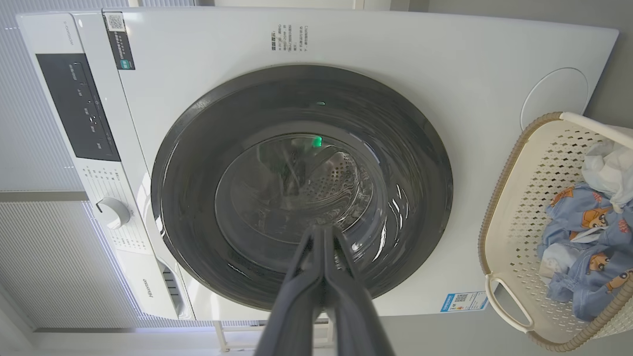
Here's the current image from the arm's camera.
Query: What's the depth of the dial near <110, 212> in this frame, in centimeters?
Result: 44.4 cm
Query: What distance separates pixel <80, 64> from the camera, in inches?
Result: 13.8 in
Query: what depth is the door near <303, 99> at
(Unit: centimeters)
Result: 35.6 cm
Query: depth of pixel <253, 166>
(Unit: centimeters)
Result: 46.5 cm
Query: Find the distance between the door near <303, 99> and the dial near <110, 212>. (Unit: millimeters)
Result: 355 mm
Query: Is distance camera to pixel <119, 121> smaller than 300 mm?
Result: no
